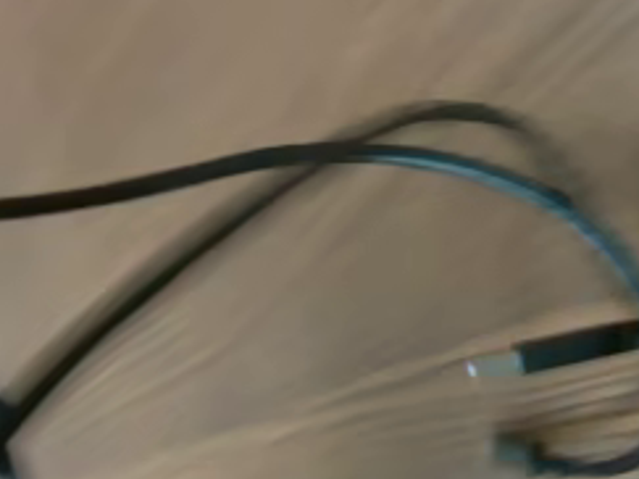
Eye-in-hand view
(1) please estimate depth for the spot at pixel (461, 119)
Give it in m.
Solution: 0.271 m
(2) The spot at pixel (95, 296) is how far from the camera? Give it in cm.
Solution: 48.9 cm
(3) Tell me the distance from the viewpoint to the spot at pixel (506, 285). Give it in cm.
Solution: 27.3 cm
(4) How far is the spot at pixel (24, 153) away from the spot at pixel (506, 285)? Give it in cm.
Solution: 34.5 cm
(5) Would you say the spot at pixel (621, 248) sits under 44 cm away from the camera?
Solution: yes
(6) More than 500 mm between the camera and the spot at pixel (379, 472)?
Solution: no
